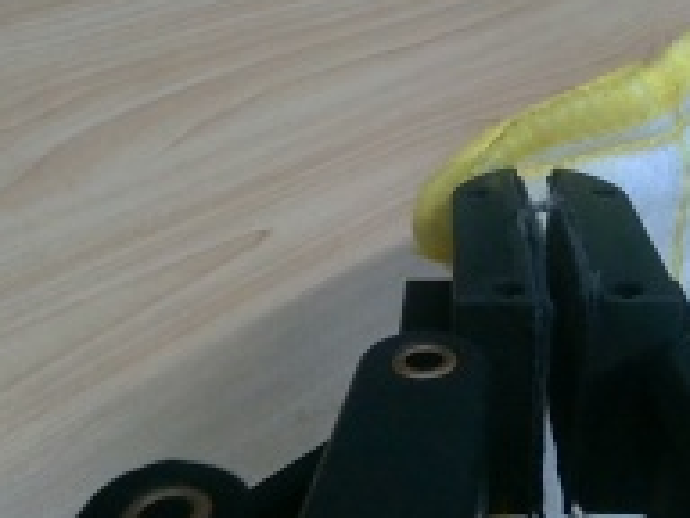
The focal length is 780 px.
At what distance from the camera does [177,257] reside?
23.9 cm

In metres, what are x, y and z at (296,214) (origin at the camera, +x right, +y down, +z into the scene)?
(-0.014, -0.014, 0.251)

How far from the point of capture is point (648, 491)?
77 millimetres

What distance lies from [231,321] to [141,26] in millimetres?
134

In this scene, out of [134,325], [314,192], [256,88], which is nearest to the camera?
[134,325]

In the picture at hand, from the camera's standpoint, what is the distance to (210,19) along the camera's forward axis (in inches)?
11.94

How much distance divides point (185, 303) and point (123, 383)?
28 mm

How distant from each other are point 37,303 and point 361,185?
10.1cm

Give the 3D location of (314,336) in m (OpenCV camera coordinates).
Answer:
(-0.008, 0.022, 0.226)

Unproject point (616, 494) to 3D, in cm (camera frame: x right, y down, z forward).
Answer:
(2.8, 2.5, 7.9)

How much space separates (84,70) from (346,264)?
12.1 centimetres

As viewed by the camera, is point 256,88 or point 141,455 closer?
point 141,455

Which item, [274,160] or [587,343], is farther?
[274,160]

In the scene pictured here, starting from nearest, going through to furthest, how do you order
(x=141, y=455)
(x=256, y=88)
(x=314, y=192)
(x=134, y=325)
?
(x=141, y=455), (x=134, y=325), (x=314, y=192), (x=256, y=88)

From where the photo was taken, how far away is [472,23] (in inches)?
12.44

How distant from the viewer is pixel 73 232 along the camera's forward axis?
242 mm

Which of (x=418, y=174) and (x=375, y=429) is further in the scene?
(x=418, y=174)

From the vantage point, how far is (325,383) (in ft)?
0.714

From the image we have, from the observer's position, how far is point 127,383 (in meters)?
0.215

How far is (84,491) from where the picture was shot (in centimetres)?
19.8

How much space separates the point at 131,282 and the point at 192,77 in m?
0.088

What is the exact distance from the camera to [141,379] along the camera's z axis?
21.6 cm
